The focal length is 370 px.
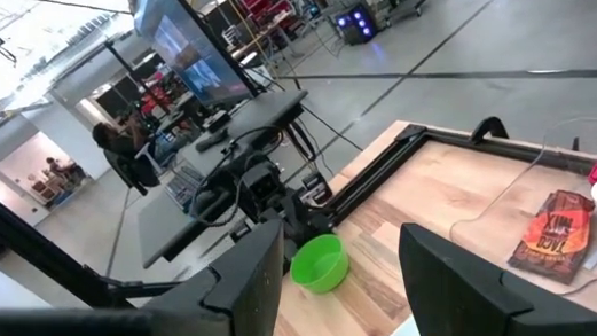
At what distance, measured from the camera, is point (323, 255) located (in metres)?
0.75

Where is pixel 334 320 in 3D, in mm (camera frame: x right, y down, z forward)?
(61, 261, 629)

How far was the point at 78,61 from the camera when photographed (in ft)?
15.70

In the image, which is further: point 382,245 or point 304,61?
point 304,61

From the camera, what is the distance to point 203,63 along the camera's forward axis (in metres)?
1.23

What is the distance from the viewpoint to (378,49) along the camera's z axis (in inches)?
187.25

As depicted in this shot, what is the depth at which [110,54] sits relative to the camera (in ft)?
16.05

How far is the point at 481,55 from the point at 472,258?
3499mm

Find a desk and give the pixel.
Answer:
[228,140]

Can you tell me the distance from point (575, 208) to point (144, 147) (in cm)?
417.2

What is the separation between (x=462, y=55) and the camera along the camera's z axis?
329.4 cm

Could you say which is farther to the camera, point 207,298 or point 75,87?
point 75,87

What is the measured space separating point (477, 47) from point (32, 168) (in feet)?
17.98

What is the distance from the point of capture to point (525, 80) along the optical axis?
8.119ft

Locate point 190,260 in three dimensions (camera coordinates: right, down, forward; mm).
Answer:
(-967, 836, 3351)

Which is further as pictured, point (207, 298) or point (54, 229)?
point (54, 229)

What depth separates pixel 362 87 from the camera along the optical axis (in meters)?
4.06

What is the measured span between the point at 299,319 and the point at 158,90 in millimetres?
4932
